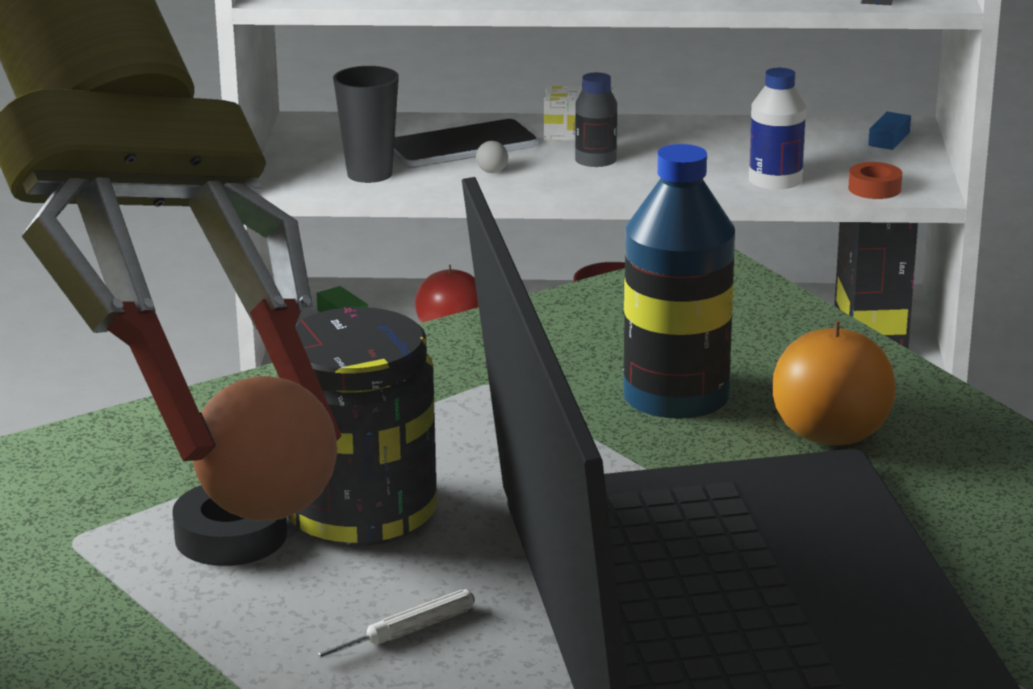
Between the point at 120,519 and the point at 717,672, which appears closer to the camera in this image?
the point at 717,672

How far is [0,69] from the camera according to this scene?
14.854ft

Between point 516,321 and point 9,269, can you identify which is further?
point 9,269

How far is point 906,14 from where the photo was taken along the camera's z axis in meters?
2.200

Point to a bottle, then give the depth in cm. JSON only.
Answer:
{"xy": [679, 293], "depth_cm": 138.7}

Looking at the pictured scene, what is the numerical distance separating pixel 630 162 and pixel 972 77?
366mm

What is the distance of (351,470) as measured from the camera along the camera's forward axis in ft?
4.143

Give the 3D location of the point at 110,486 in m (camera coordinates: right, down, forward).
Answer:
(-0.240, 0.084, 1.355)

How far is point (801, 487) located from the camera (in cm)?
132.2

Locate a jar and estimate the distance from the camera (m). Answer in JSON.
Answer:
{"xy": [374, 424], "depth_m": 1.252}

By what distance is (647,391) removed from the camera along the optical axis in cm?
142.4

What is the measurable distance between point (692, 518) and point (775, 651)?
137mm

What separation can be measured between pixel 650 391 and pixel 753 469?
0.108 m

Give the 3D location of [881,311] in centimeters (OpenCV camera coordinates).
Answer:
(38.4, -3.4, 240.7)

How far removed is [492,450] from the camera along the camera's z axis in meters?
1.389

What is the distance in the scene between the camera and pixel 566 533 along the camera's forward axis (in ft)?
3.512

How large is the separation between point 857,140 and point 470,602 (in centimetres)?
133.6

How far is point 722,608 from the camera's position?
1.207 m
